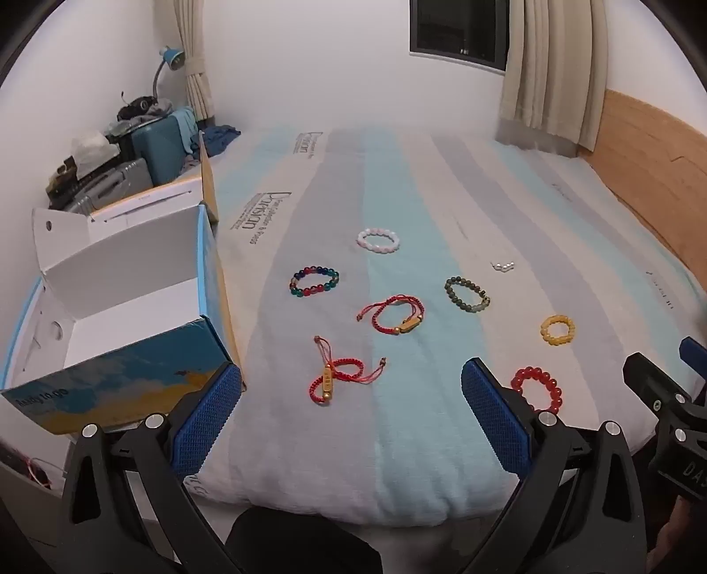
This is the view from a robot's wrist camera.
(1) Depth to the point at (387,326), please. In m, please. Reply in plain English.
Solution: Roughly 0.321 m from the viewpoint.
(2) Distance of the open cardboard box at (132,309) from camera < 0.19 m? Return a boolean.
Solution: False
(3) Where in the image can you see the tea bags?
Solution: I can't spot any tea bags.
